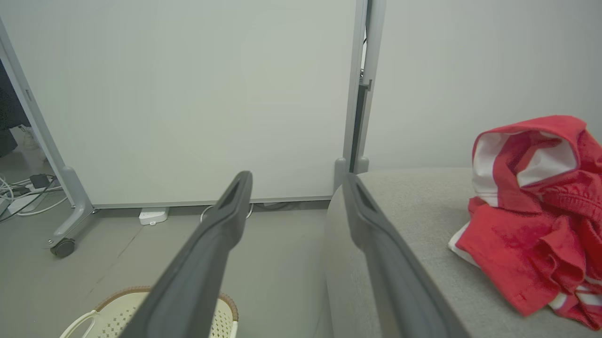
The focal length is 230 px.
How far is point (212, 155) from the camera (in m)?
0.779
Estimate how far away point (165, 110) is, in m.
0.696
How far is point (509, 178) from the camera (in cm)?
25.3
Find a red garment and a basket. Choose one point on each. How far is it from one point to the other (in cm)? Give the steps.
Red garment: pixel (532, 238), depth ≈ 23.9 cm
Basket: pixel (111, 315), depth ≈ 44.6 cm
Gap across the image ≈ 67.8 cm
Depth gap = 44.6 - 23.9 = 20.7 cm
Distance = sqrt(gap across the image^2 + depth gap^2) = sqrt(67.8^2 + 20.7^2) = 70.9 cm
